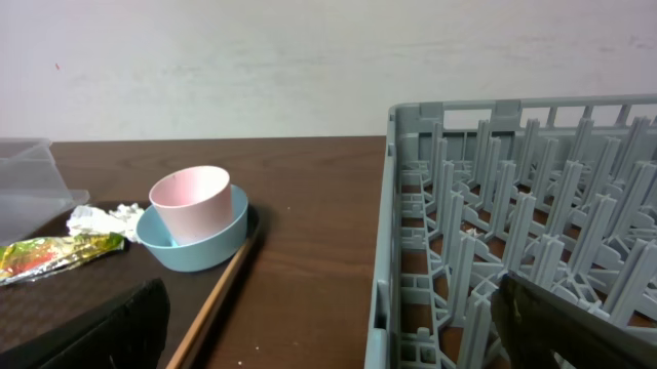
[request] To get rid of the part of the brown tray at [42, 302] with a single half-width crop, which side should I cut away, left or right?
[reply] Left
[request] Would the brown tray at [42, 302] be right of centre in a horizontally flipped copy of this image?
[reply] Yes
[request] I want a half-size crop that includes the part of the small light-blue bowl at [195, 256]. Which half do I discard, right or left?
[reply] Right
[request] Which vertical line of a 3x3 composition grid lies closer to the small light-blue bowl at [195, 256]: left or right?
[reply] Left
